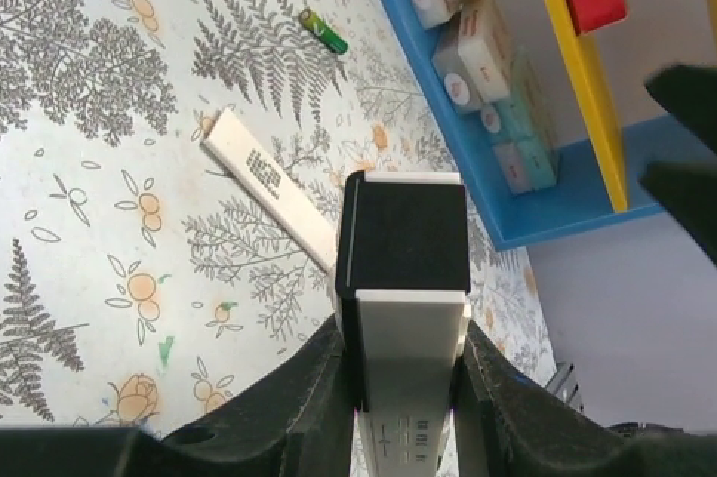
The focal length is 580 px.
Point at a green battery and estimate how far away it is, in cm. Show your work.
Pixel: (311, 21)
Edge pixels: (301, 12), (345, 52)
Span in the image = sqrt((345 - 301)**2 + (52 - 12)**2) = 59 px
Physical span ~ 4.1 cm
Depth = focal length * physical span / span in the image = 580 * 4.1 / 59 = 40.3 cm
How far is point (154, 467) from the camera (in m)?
0.040
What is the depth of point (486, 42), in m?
0.536
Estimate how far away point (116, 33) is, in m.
0.247
